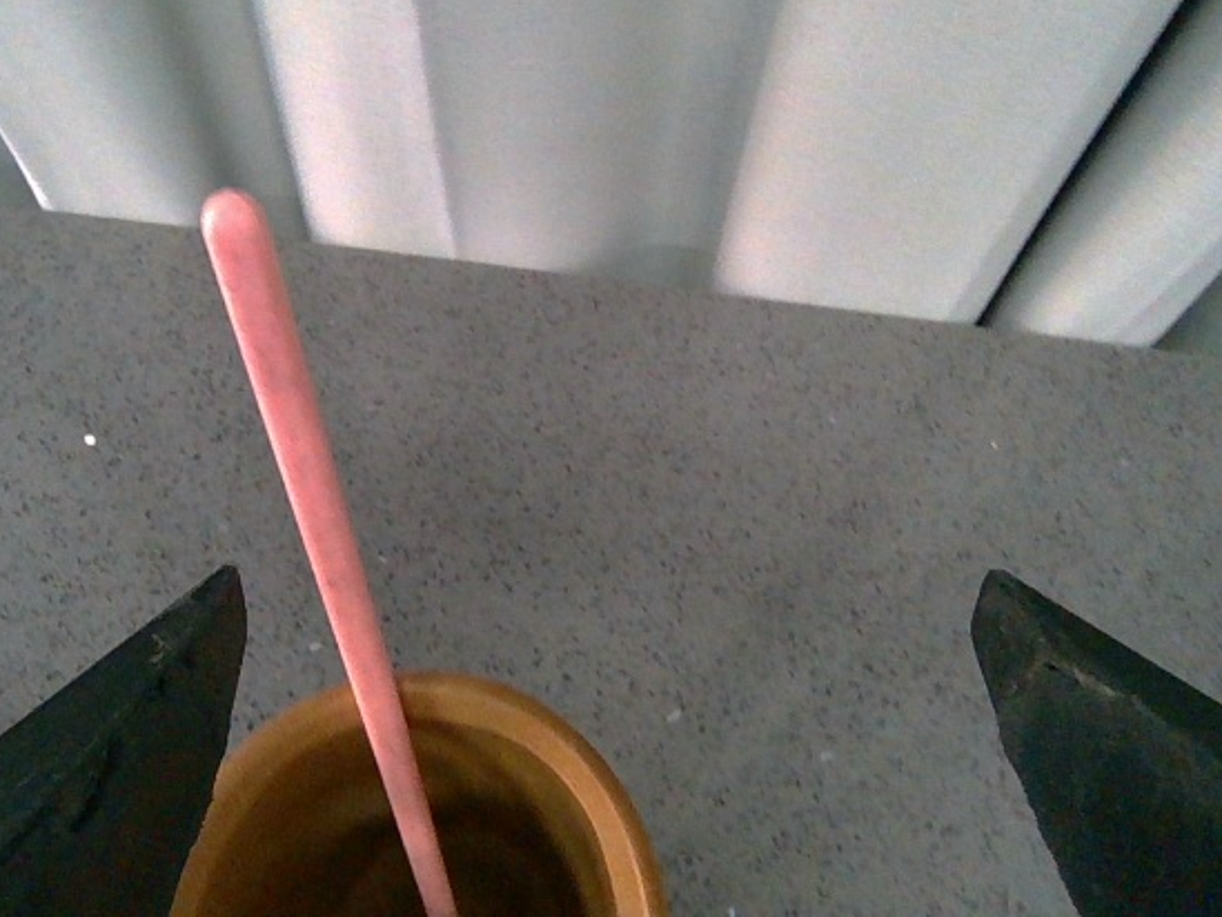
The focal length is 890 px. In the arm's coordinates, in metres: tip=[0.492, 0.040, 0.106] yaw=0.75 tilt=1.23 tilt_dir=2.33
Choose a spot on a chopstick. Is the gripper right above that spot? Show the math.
Chopstick: at (312, 495)
Going straight down, the gripper lands at: (568, 771)
Gap right in the image ≈ -0.038 m
Gap up in the image ≈ 0.023 m
Image right, in the arm's axes = (cos(yaw), sin(yaw)) = (cos(0.75), sin(0.75)) = (0.732, 0.682)
Image up, in the arm's axes = (-sin(yaw), cos(yaw)) = (-0.682, 0.732)
Move = gap right · image right + gap up · image up = -0.038 · (0.732, 0.682) + 0.023 · (-0.682, 0.732) = (-0.044, -0.009) m
Goal = tip + move = (0.492, 0.040) + (-0.044, -0.009) = (0.448, 0.031) m
Distance to move = √((-0.044)² + (-0.009)²) = 0.045 m
Lined up (within 0.02 m)? 0.045 ≥ 0.02, so no
